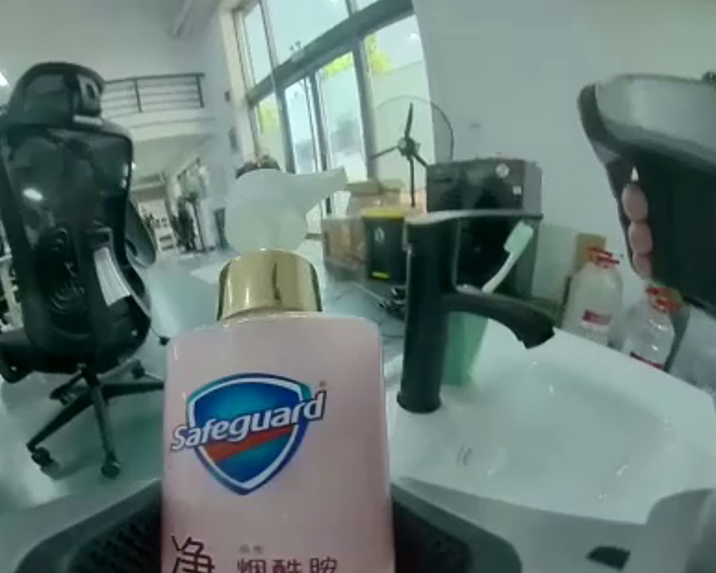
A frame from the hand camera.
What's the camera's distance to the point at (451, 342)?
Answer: About 11.5 in
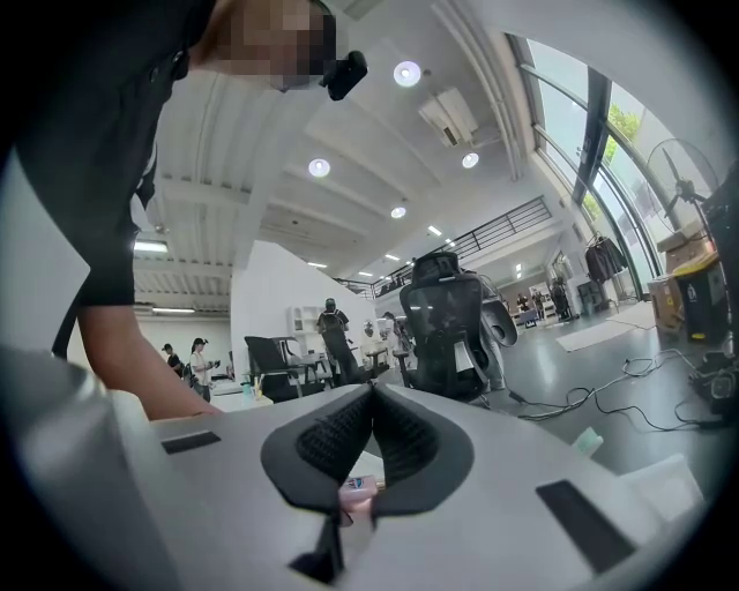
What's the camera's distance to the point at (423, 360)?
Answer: About 39.2 in
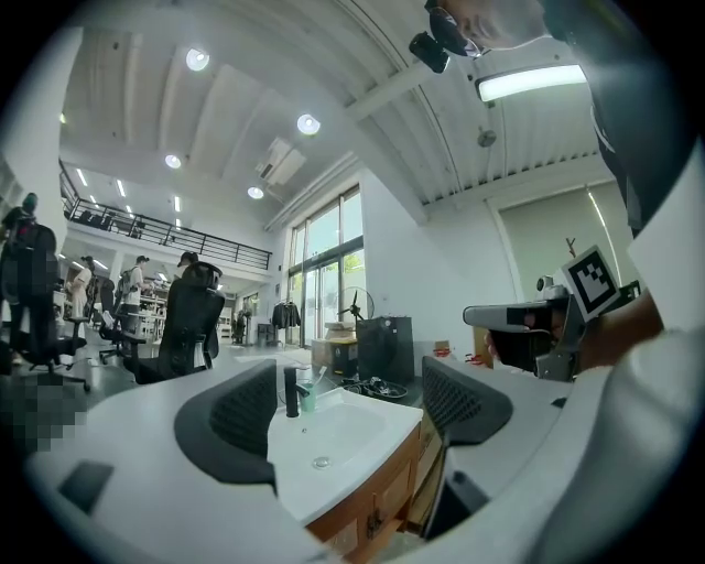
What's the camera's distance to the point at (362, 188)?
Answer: About 152.8 in
